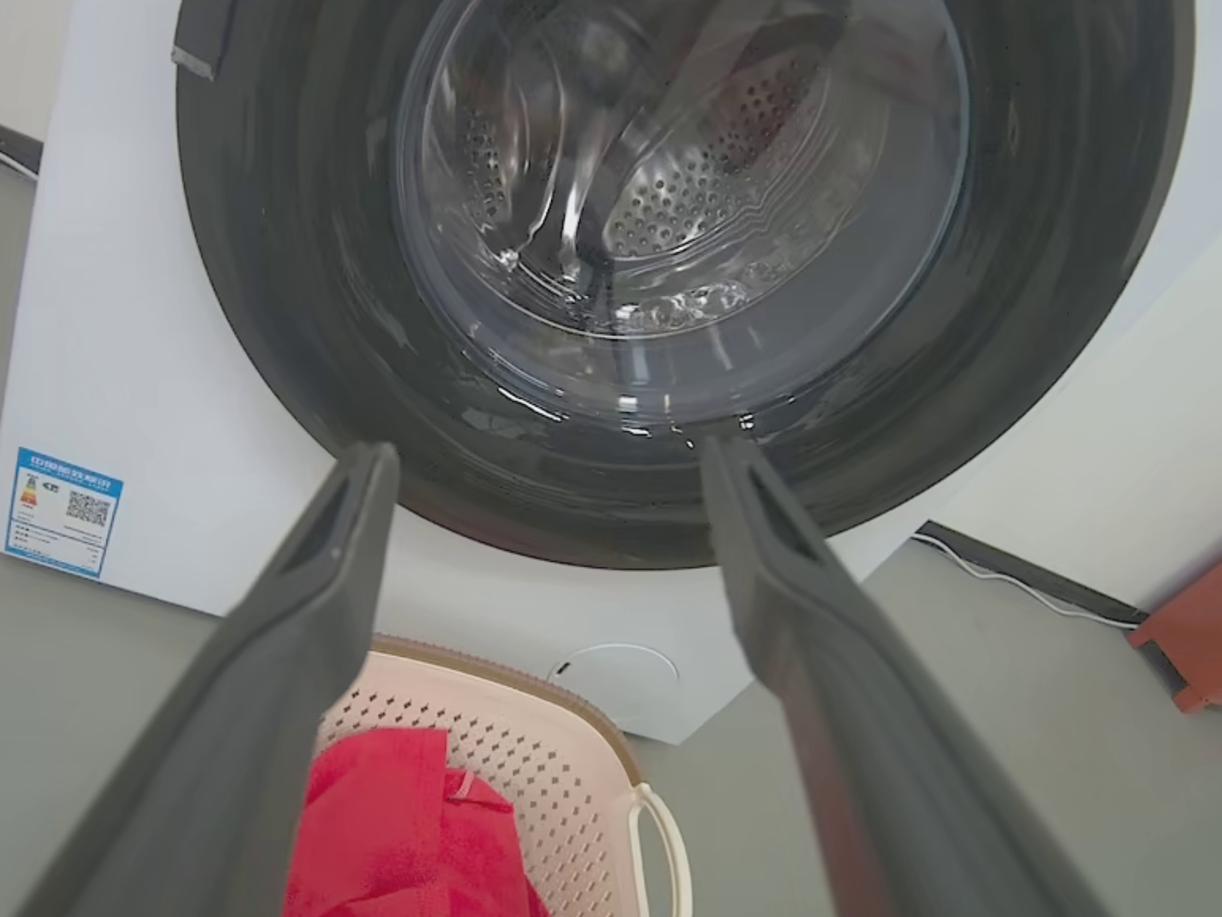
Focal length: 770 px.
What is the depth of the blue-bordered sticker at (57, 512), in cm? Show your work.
Actual size ≈ 6.8 cm
Edge pixels: (12, 501), (113, 527)
Size in pixels = √((113 - 12)² + (527 - 501)²) = 104 px
Depth = focal length · actual size / size in pixels = 770 · 6.8 / 104 = 50.3 cm
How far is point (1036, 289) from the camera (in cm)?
39.9
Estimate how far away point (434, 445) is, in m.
0.454
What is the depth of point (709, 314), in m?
0.467
